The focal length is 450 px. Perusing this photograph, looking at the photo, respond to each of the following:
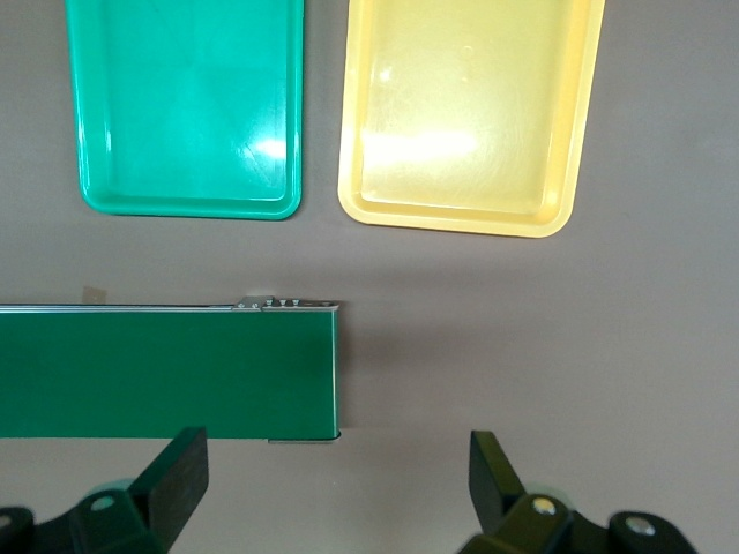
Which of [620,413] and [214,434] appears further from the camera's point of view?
[620,413]

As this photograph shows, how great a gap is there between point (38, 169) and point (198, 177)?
19.1cm

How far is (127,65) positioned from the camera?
50.5 centimetres

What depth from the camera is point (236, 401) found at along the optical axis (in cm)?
49.9

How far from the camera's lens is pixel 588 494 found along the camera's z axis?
59.0cm

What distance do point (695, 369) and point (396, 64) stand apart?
52.6cm

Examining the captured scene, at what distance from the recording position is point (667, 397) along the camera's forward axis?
566 mm

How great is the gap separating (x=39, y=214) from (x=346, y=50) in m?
0.415

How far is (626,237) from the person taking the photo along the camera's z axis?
0.532 meters

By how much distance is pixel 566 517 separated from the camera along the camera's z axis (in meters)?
0.101

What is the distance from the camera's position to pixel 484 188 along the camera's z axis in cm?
52.6

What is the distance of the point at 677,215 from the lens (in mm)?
527

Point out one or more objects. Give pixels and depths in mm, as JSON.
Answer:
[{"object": "yellow tray", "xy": [467, 115], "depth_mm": 511}, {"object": "long dark-green conveyor belt", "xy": [162, 369], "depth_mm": 492}]

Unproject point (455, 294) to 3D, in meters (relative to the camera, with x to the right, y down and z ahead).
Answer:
(0.101, 0.020, 0.546)

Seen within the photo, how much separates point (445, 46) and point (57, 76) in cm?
44.4

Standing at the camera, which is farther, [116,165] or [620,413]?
[620,413]

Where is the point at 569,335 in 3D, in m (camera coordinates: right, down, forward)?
(0.245, 0.070, 0.553)
